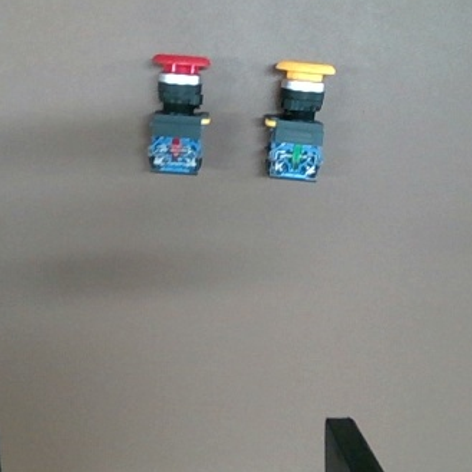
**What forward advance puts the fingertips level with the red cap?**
20.7 centimeters

